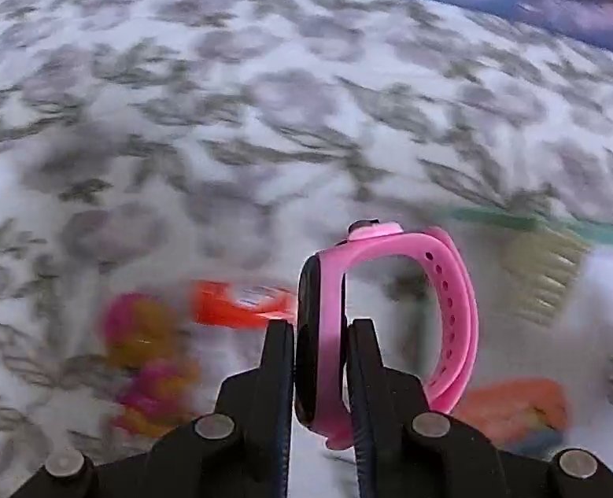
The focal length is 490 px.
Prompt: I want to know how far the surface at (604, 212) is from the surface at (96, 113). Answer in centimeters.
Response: My estimate is 37.7 centimeters.

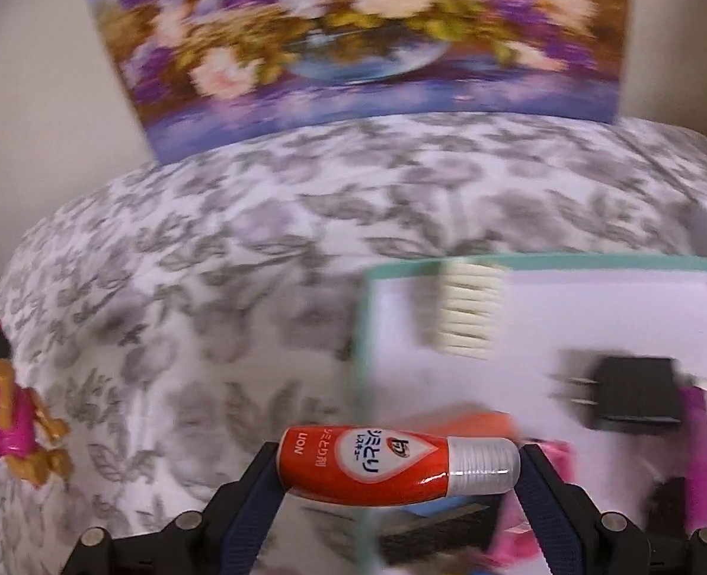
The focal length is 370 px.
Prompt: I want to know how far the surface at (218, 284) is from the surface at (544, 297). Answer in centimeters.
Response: My estimate is 24.5 centimeters.

